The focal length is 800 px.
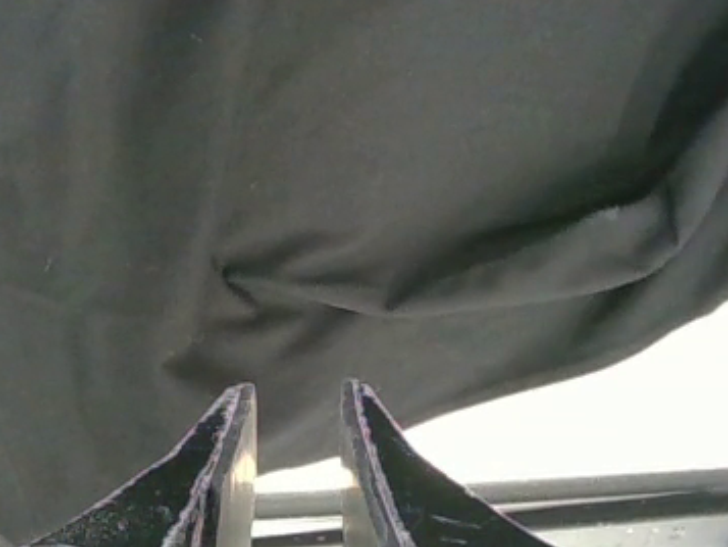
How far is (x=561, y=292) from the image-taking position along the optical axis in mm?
368

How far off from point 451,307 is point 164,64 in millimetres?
158

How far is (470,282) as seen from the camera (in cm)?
34.4

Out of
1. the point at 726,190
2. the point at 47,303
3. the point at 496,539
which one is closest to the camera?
the point at 496,539

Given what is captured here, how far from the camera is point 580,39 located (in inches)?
12.07

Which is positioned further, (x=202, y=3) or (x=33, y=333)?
(x=33, y=333)

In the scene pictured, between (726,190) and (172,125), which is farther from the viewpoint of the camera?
(726,190)

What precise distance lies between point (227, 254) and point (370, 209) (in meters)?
0.058

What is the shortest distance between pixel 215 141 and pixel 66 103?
5.1cm

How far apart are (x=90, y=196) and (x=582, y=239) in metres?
0.205

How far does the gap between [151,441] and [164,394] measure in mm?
25

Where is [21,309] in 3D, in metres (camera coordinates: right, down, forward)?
(-0.127, 0.013, 0.286)

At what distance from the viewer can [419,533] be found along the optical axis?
0.269 feet

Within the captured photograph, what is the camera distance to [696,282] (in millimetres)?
390

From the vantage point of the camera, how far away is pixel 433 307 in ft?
1.123

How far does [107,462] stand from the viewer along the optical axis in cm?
33.4

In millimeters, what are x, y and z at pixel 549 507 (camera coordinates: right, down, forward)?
(103, 131, 451)

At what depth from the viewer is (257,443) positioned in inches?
13.96

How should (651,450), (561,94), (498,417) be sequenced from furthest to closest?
(651,450)
(498,417)
(561,94)

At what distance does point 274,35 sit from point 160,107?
0.148ft

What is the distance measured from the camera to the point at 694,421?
45.2 centimetres

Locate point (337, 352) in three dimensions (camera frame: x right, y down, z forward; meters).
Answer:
(-0.012, 0.034, 0.343)

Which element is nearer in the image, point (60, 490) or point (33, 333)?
point (33, 333)
